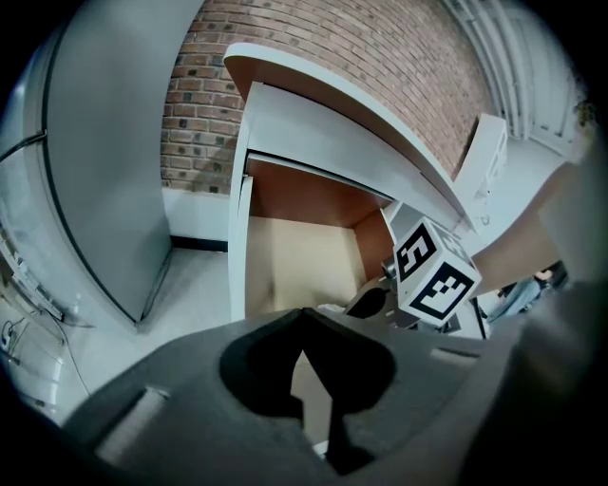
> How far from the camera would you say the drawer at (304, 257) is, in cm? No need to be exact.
about 29cm
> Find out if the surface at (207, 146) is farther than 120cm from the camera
no
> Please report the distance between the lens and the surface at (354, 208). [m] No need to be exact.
about 0.30m
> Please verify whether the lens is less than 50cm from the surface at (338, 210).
yes
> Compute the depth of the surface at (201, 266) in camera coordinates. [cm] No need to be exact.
about 69cm
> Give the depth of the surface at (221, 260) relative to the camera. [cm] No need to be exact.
about 76cm
